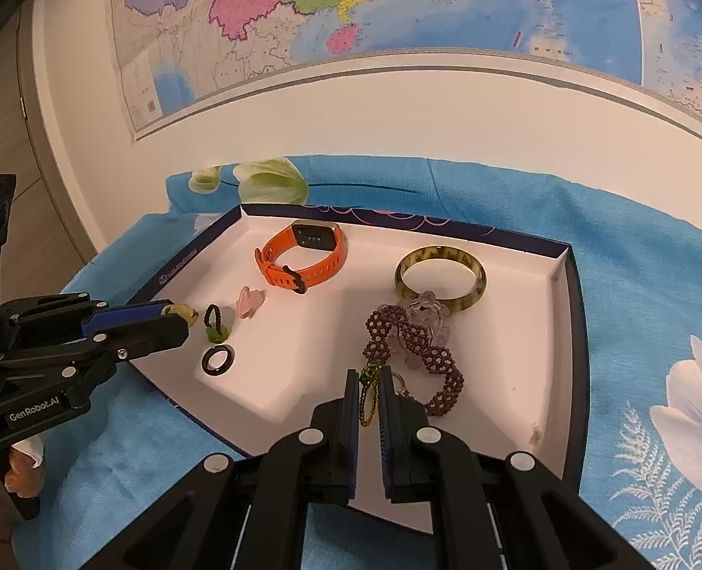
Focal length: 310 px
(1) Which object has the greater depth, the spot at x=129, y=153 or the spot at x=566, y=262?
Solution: spot at x=129, y=153
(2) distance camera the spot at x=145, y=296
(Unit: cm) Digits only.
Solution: 20.9
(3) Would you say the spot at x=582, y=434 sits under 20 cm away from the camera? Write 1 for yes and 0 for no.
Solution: 1
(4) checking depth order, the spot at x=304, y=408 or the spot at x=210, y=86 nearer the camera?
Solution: spot at x=304, y=408
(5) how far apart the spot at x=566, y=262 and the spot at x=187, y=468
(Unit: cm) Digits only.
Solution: 26.4
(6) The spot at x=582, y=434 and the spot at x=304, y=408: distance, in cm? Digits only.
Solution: 13.2
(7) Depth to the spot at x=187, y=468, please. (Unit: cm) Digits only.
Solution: 12.6
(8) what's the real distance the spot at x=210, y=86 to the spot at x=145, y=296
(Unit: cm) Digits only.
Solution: 30.2
